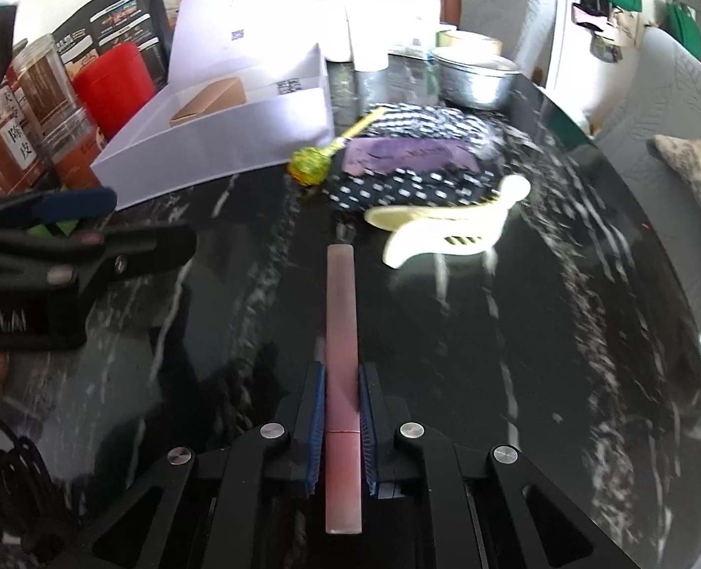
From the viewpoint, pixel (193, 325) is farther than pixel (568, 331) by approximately 2.5 cm.
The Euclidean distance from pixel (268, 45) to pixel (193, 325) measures 37.2 cm.
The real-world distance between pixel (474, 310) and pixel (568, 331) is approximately 5.5 cm.
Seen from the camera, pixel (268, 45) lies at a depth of 30.3 cm.
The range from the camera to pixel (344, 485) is 9.2 cm.
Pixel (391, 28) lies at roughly 36.2 cm from the camera.
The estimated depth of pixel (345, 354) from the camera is 12.3 cm.
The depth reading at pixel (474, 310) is 14.3 cm.
